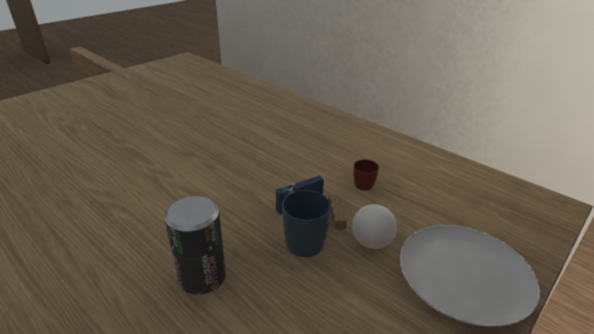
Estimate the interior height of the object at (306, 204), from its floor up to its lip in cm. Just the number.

7.4

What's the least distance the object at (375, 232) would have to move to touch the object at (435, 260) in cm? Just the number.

1.7

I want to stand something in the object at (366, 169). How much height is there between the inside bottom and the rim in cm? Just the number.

3.5

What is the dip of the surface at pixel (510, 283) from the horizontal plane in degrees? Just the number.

0

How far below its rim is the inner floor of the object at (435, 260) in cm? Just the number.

1.3

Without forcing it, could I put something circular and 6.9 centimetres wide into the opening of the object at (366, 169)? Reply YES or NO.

NO

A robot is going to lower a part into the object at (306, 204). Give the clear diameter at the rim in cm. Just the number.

6.7

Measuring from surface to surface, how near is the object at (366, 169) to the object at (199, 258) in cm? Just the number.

28.8

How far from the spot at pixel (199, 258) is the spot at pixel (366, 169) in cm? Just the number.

38.0

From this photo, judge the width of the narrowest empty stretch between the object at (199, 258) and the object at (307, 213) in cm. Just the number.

9.3

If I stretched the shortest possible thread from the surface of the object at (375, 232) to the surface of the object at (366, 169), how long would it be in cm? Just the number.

9.7

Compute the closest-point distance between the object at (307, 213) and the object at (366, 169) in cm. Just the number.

13.6

